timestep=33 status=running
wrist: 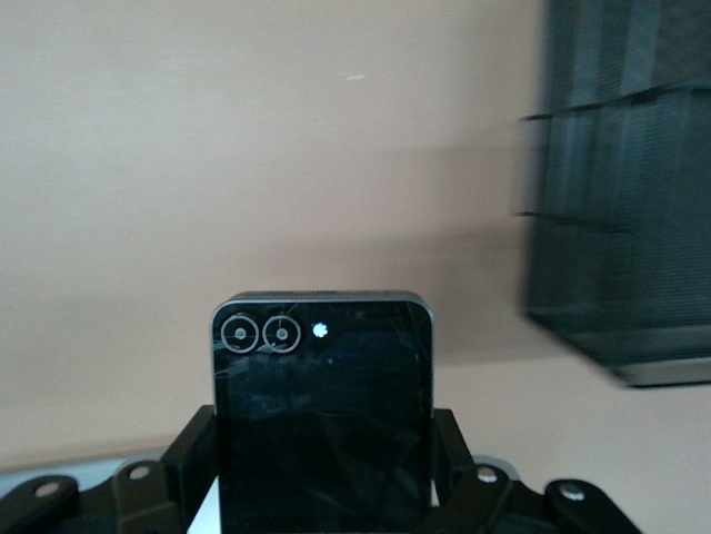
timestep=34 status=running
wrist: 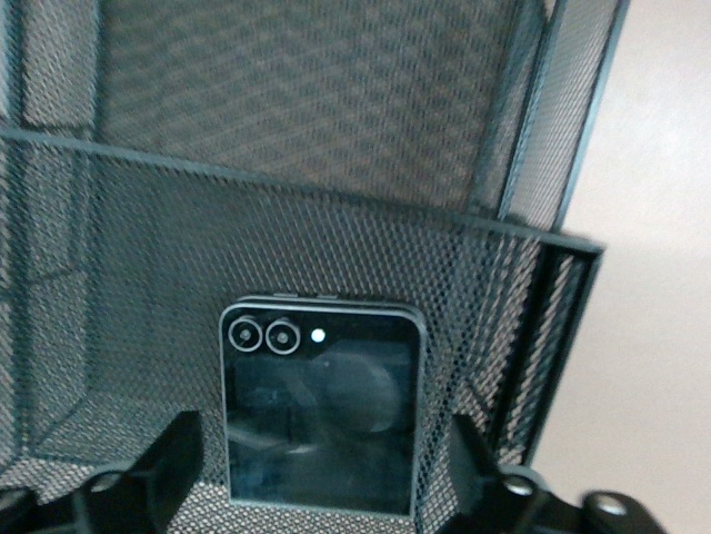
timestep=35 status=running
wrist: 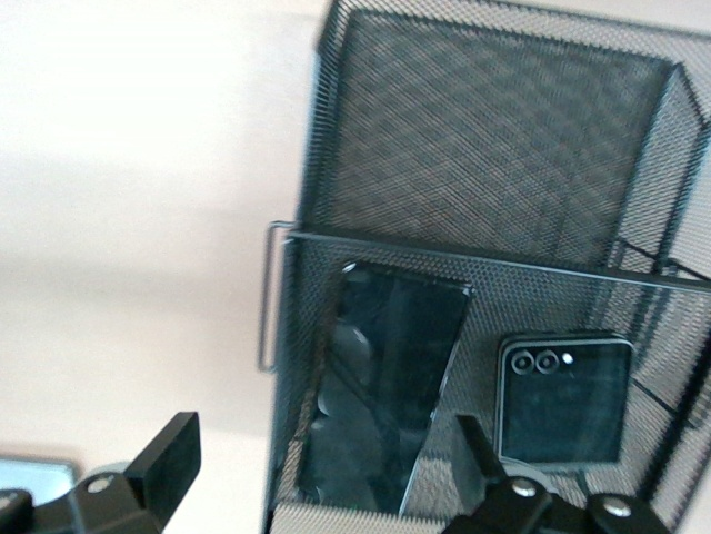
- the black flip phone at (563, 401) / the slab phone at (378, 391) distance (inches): 4.2
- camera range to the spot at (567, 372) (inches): 9.5
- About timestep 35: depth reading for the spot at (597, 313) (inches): 9.7
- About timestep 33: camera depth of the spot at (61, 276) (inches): 14.4
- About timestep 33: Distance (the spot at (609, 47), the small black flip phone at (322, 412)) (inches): 12.7
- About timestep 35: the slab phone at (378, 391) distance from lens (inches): 9.9
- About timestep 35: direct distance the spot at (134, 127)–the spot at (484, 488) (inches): 13.9
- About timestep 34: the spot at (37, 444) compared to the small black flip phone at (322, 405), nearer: small black flip phone at (322, 405)
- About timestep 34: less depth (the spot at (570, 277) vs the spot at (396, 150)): spot at (570, 277)
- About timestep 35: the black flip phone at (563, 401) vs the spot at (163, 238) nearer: black flip phone at (563, 401)
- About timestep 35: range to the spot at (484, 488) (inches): 4.5
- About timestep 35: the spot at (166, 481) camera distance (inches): 4.8
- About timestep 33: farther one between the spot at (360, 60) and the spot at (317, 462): spot at (360, 60)
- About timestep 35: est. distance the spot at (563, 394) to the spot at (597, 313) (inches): 2.0
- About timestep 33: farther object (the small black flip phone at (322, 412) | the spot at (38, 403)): spot at (38, 403)
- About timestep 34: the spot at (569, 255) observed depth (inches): 5.5
